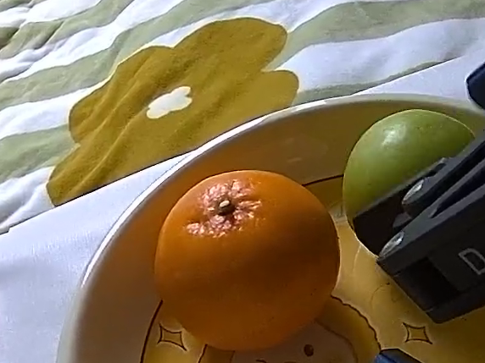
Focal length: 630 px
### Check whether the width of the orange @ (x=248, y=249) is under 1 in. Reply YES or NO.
NO

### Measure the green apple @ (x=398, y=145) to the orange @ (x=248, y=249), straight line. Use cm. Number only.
5.9

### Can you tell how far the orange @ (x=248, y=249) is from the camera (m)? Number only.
0.189

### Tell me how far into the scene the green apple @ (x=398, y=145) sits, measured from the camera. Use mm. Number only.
192

